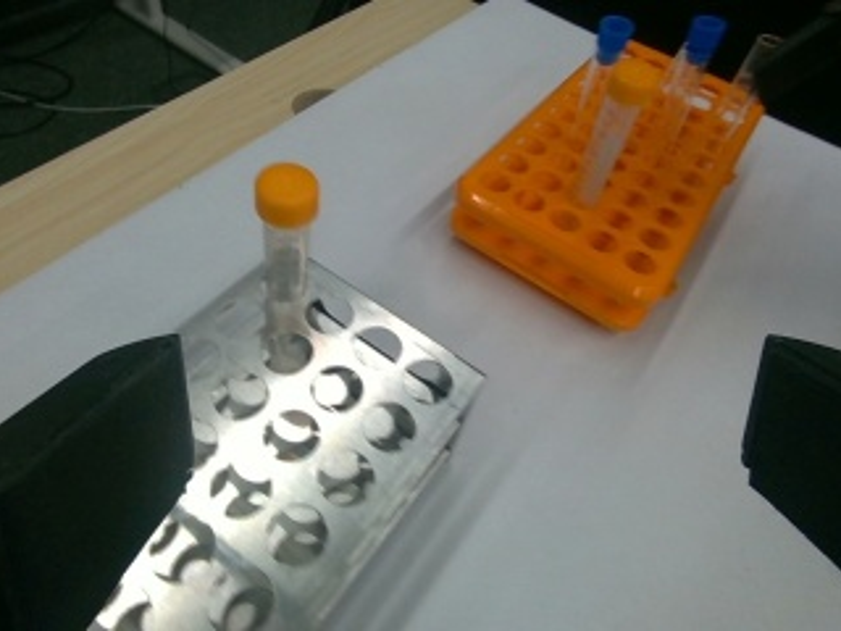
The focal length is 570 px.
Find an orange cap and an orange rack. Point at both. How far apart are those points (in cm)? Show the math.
Orange cap: pixel (285, 180), depth ≈ 18.5 cm
Orange rack: pixel (597, 256), depth ≈ 29.4 cm
Offset across the image ≈ 13.8 cm
Depth offset = 29.4 - 18.5 = 10.9 cm
Distance = √(offset across the image² + depth offset²) = √(13.8² + 10.9²) = 17.6 cm
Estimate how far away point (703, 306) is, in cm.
35.1
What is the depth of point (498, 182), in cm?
32.7
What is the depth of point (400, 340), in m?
0.22
